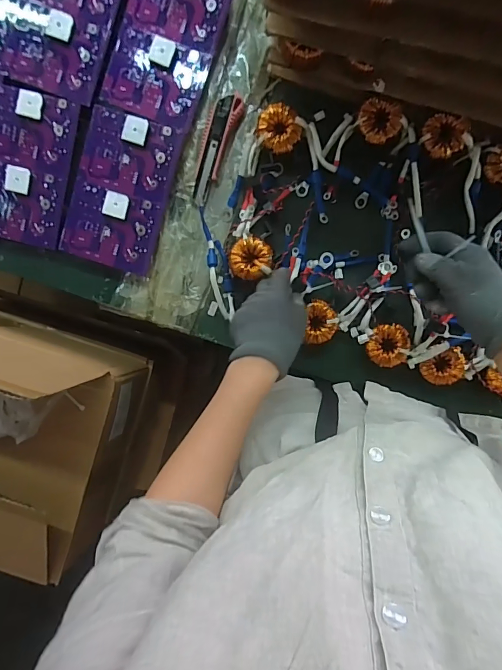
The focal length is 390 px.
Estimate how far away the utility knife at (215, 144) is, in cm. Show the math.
Edges: (235, 94), (198, 207)
Physical size across the line of sight: about 16.2 cm
Size in the image = sqrt((235 - 198)^2 + (207 - 94)^2) = 119 px
Depth = focal length * physical size / size in the image = 390 * 16.2 / 119 = 53.1 cm
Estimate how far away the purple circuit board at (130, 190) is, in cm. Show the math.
Edges: (140, 118), (101, 265)
Physical size across the line of sight: about 20.7 cm
Size in the image = sqrt((140 - 101)^2 + (265 - 118)^2) = 152 px
Depth = focal length * physical size / size in the image = 390 * 20.7 / 152 = 53.1 cm
